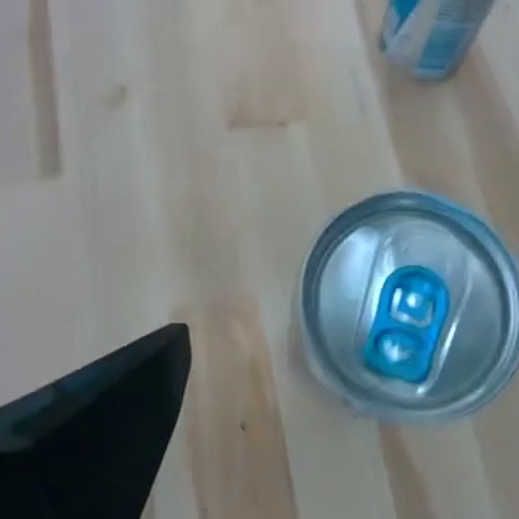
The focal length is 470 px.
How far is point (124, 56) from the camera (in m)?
0.26
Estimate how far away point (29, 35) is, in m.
0.26
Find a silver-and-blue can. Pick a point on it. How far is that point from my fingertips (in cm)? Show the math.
Where the fingertips would meet: at (358, 346), depth ≈ 11.0 cm
Silver-and-blue can: at (431, 28), depth ≈ 23.6 cm
Ahead = object depth - fingertip depth = 23.6 - 11.0 = 12.6 cm
Right of the fingertips ≈ 4.9 cm
Down from the fingertips ≈ -13.9 cm
Straight-line distance = √(ahead² + right² + down²) = √(12.6² + 4.9² + (-13.9)²) = 19.4 cm
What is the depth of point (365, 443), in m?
0.22
